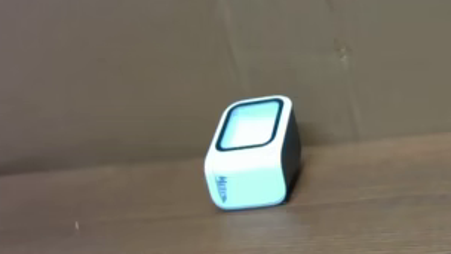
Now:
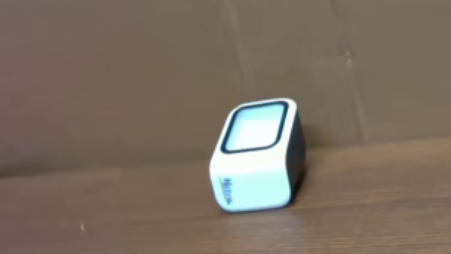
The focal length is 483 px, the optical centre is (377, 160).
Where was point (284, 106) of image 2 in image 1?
[279, 103]
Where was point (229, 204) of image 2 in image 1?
[224, 202]
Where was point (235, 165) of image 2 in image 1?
[230, 163]
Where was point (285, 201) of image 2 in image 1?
[281, 198]
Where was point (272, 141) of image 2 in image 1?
[267, 139]
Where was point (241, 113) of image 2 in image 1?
[235, 111]
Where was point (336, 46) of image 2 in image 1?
[331, 43]
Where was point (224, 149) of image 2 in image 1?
[219, 146]
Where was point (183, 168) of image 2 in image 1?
[178, 166]
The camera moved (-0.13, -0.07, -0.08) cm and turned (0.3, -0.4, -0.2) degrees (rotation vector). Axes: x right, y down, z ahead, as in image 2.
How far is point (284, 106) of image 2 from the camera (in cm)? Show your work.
Match in image 1: (279, 103)
Lens distortion: small
With the camera's turn undone = (279, 103) rotated by (-0.3, 0.4, 0.2) degrees = (283, 105)
Shift in x = 283 − 284 = -1 px, too small to triangulate
Depth by eye ≈ 58.3 cm
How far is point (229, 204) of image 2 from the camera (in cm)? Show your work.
Match in image 1: (224, 202)
Lens distortion: small
With the camera's turn undone = (224, 202) rotated by (-0.3, 0.4, 0.2) degrees = (227, 204)
Shift in x = 227 − 229 = -2 px, too small to triangulate
Depth by eye ≈ 54.4 cm
